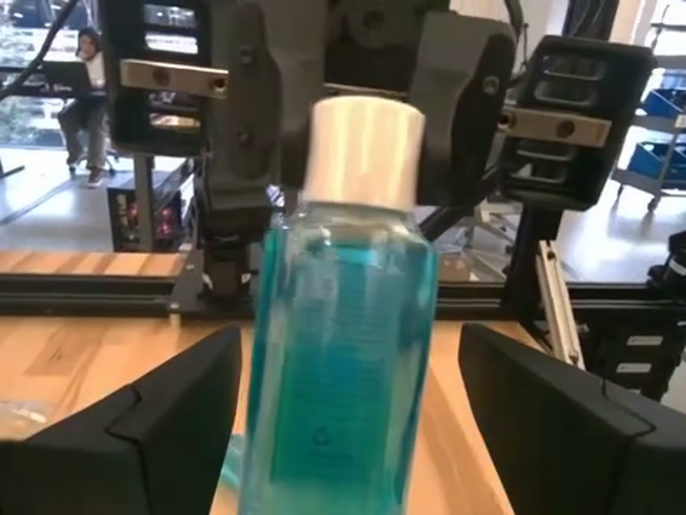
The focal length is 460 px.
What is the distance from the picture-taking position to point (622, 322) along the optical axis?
0.594 meters

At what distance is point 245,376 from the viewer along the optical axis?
438mm

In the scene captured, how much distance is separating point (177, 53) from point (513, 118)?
0.394 feet

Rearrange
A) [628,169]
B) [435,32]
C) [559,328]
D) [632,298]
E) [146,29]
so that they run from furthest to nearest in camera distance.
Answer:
[628,169] → [632,298] → [559,328] → [146,29] → [435,32]

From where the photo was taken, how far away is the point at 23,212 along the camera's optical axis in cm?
294.4

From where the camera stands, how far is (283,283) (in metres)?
0.086

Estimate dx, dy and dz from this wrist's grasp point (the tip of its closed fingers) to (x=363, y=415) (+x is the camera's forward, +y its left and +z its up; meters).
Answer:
(-0.027, 0.000, -0.008)

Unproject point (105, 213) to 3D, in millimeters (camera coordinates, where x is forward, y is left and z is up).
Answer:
(3001, 1597, 292)

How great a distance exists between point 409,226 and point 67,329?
50.6cm

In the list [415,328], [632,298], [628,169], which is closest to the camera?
[415,328]

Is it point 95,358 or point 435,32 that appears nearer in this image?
point 435,32

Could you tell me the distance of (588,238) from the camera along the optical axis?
323.9 centimetres

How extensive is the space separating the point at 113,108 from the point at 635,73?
0.604 feet

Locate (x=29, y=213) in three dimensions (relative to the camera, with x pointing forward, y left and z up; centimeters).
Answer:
(295.2, 210.0, 29.2)

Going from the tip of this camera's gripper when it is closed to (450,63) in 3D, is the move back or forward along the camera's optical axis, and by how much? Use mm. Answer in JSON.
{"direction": "forward", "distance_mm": 22}

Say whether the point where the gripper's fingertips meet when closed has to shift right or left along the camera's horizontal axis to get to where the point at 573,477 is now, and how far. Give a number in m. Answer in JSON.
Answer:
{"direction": "right", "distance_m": 0.031}

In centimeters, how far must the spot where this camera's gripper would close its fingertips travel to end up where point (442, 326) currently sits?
46.4

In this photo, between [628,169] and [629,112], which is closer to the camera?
[629,112]

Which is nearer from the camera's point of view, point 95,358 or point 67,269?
point 95,358

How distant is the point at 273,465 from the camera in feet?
0.281

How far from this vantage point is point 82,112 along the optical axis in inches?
134.68

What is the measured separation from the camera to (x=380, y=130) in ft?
0.283

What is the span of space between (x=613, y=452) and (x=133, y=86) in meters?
0.170

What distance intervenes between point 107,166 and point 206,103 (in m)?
3.902

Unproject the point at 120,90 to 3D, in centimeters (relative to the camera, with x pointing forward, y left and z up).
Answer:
(16.1, 8.0, 6.0)

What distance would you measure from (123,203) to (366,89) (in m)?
2.327

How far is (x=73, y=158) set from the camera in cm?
351.1
